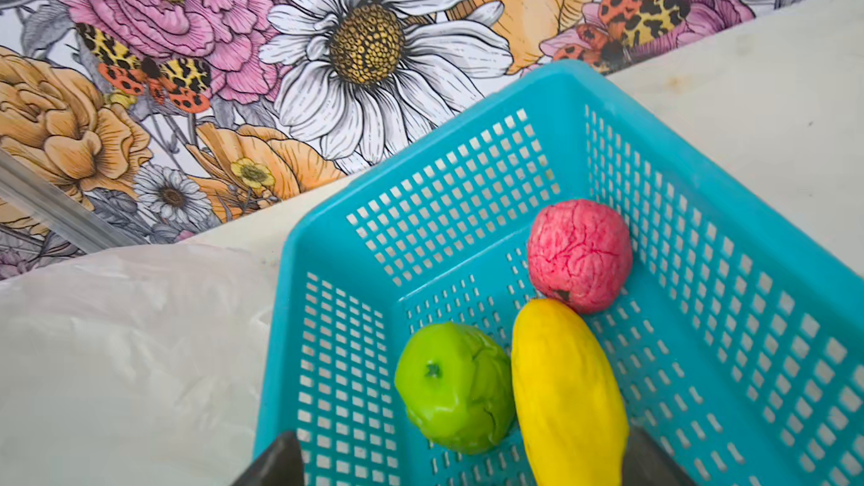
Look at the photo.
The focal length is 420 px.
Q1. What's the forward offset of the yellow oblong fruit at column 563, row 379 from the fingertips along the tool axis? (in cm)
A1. 9.4 cm

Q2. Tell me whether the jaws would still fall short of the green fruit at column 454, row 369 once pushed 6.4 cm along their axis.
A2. yep

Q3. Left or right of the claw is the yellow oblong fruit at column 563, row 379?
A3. right

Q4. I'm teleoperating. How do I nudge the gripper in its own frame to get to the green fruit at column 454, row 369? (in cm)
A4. 0.6 cm to the left, 9.2 cm down, 11.0 cm forward

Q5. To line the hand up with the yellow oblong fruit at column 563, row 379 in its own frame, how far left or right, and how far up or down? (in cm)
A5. 5.0 cm to the right, 8.2 cm down

